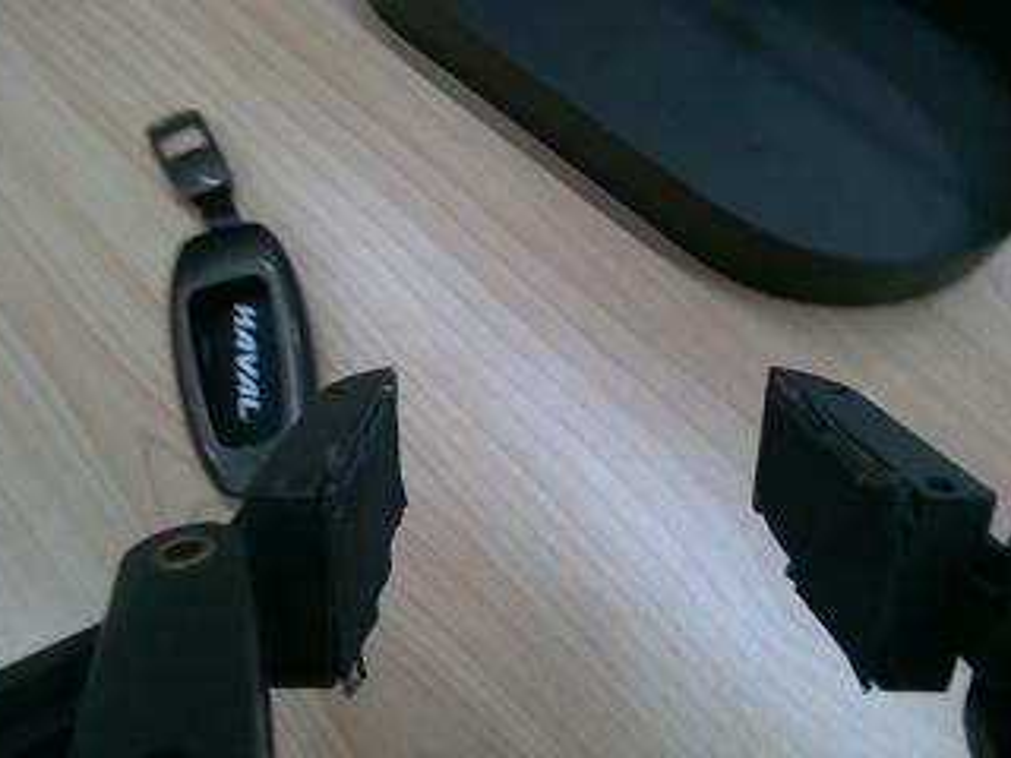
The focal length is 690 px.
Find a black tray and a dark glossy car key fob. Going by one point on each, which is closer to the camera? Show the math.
Black tray: at (835, 137), depth ≈ 24.7 cm
Dark glossy car key fob: at (238, 320), depth ≈ 20.9 cm
Compare the depths: 20.9 < 24.7
Answer: dark glossy car key fob
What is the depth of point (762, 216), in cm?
23.6
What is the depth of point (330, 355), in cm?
22.1
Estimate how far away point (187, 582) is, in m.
0.062
